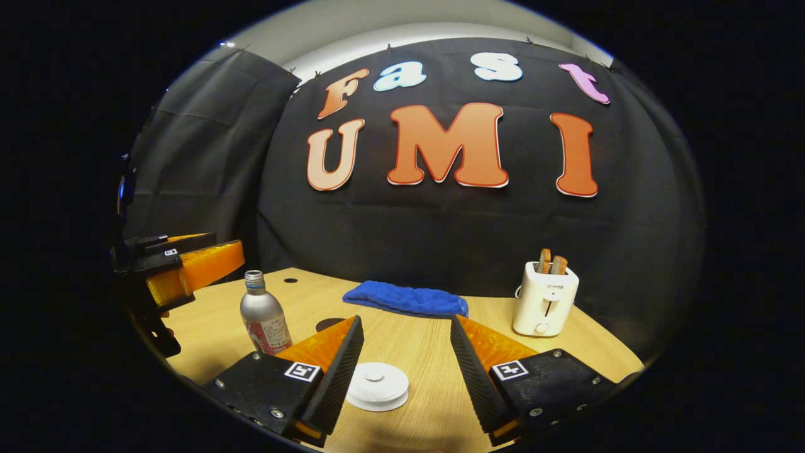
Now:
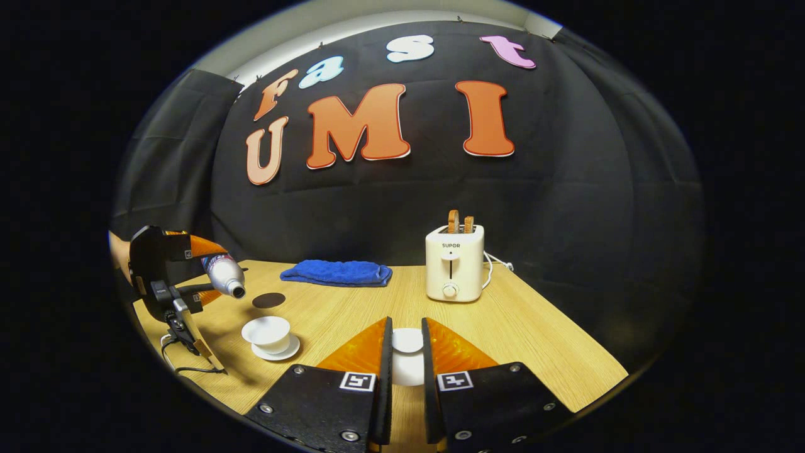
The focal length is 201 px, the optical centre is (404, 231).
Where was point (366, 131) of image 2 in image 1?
[461, 152]
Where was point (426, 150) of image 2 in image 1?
[521, 182]
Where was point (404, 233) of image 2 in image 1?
[483, 265]
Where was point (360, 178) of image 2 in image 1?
[449, 203]
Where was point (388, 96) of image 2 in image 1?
[486, 117]
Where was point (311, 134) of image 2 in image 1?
[395, 144]
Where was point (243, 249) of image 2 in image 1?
[291, 257]
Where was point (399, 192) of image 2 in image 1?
[490, 222]
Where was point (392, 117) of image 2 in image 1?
[491, 141]
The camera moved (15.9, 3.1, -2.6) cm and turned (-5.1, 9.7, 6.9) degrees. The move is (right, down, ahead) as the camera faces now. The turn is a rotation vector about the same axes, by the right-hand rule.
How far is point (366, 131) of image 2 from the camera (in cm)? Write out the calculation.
In image 1: (461, 152)
Lens distortion: too large to triangulate
Depth ≈ 55.1 cm
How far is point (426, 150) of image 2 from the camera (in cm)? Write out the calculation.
In image 1: (521, 182)
Lens distortion: too large to triangulate
Depth ≈ 53.2 cm
